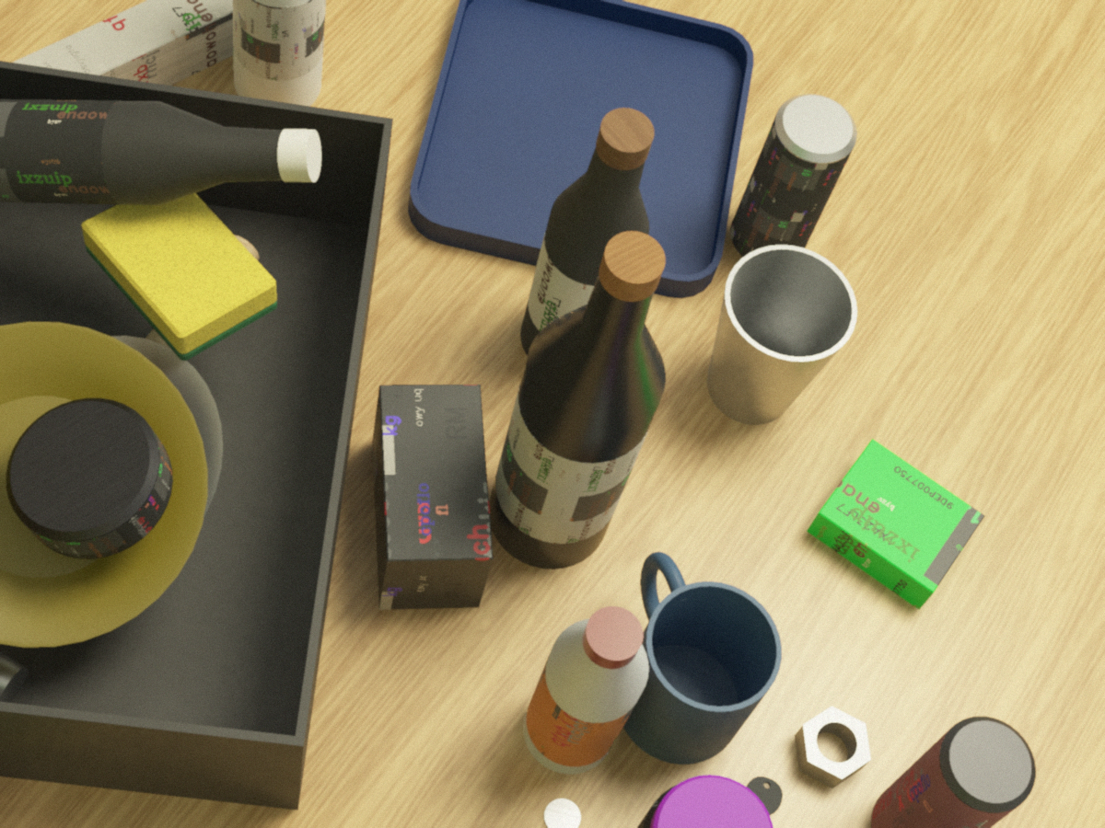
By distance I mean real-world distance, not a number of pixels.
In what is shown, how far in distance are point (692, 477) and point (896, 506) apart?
13.0 cm

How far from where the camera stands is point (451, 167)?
4.196 feet

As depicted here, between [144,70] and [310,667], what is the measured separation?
0.473m

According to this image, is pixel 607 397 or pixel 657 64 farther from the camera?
pixel 657 64

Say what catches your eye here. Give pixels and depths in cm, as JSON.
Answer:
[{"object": "can", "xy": [89, 478], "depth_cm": 100.8}, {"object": "coin", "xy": [562, 814], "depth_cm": 108.3}]

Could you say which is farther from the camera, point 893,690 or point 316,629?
point 893,690

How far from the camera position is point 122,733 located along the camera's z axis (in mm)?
963

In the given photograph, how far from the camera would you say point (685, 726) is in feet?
3.446

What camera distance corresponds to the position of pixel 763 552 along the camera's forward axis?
3.875 ft

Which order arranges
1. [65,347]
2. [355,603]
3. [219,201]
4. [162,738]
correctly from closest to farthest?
[162,738], [65,347], [355,603], [219,201]

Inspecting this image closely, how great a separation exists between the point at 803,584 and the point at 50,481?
0.464 meters

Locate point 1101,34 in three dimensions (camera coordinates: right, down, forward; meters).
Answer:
(0.418, -0.289, 1.424)

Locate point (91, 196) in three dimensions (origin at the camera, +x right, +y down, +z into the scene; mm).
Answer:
(-266, -126, 1082)

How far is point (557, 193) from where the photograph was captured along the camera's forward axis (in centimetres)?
128.1

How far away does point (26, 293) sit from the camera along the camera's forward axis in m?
1.188

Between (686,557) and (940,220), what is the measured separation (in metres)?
0.331

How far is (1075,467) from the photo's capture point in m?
1.243

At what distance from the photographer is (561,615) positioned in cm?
114.2
